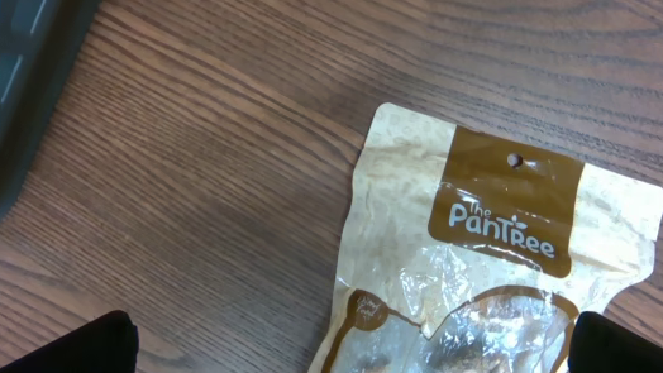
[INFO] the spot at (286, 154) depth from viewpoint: 9 inches
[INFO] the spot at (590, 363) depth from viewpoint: 3 inches
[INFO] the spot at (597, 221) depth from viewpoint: 8 inches
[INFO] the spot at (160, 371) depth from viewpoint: 10 inches
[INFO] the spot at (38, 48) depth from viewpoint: 8 inches
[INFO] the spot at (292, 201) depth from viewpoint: 9 inches
